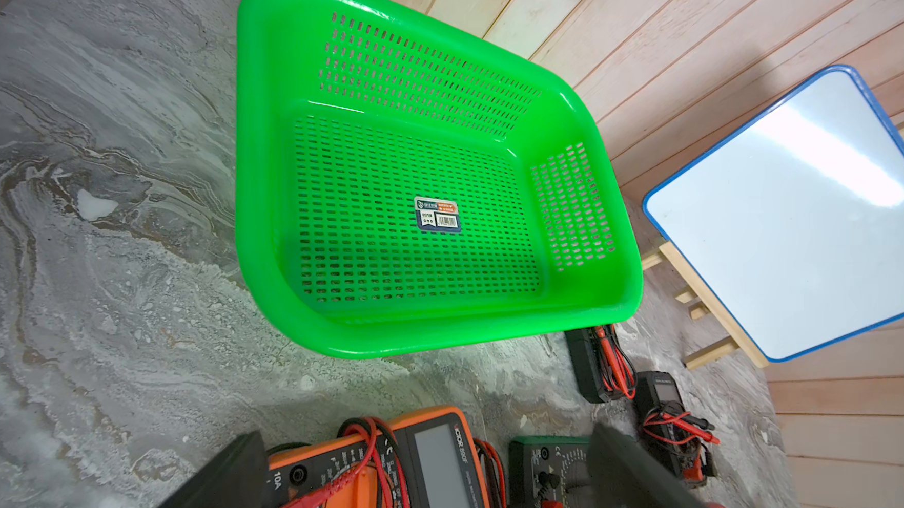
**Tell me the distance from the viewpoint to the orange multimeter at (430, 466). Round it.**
9 in

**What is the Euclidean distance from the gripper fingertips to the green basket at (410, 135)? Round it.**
13 in

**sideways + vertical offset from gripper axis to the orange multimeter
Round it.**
0 in right; 6 in down

